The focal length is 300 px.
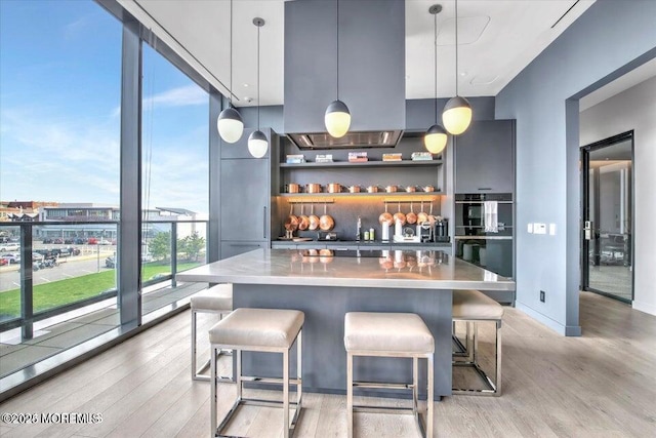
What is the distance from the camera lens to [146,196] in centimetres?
333

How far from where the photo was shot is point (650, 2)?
223cm

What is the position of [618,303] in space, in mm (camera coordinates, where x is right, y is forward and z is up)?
(4159, 4309, -1203)

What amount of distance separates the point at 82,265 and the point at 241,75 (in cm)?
291

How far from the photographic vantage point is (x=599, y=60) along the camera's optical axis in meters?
2.75

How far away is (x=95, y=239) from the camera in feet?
9.30

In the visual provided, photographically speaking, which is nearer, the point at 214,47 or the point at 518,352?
the point at 518,352

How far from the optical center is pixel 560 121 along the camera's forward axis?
328 centimetres

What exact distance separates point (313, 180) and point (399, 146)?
1476 mm

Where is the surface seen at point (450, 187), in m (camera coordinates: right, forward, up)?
(1.73, 4.25, 0.45)

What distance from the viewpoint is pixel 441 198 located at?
15.3ft

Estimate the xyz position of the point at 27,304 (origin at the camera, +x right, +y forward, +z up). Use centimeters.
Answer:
(-228, 228, -65)

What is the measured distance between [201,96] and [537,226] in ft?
16.5

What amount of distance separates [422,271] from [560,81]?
3019mm

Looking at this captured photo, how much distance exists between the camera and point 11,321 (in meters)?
2.18

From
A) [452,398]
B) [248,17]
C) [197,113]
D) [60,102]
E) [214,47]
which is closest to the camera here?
[452,398]

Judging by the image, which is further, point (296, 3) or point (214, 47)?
point (214, 47)

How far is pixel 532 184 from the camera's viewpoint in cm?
377

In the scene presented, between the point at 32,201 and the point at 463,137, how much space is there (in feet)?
15.3

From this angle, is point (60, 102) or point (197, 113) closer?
point (60, 102)

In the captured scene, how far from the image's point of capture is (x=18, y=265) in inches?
86.8

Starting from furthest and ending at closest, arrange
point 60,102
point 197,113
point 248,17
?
point 197,113
point 248,17
point 60,102

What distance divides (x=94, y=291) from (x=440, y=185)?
4.47m
